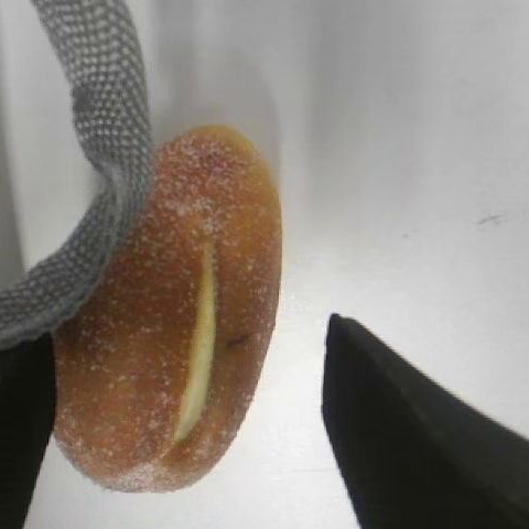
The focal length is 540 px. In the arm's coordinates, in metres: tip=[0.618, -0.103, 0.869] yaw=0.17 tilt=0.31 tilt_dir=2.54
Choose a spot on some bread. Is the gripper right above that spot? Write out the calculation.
Bread: pixel (180, 332)
Spot straight below the gripper: (194, 343)
Gap right in the picture ≈ -0.004 m
Gap up in the picture ≈ 0.003 m
Picture right, in the arm's axes = (cos(yaw), sin(yaw)) = (cos(0.17), sin(0.17)) = (0.986, 0.169)
Picture up, in the arm's axes = (-sin(yaw), cos(yaw)) = (-0.169, 0.986)
Move = gap right × picture right + gap up × picture up = -0.004 × (0.986, 0.169) + 0.003 × (-0.169, 0.986) = (-0.004, 0.002) m
Target = tip + move = (0.618, -0.103) + (-0.004, 0.002) = (0.614, -0.101) m
Distance to move = √((-0.004)² + 0.002²) = 0.004 m
Lined up (within 0.02 m)? 0.004 < 0.02, so yes
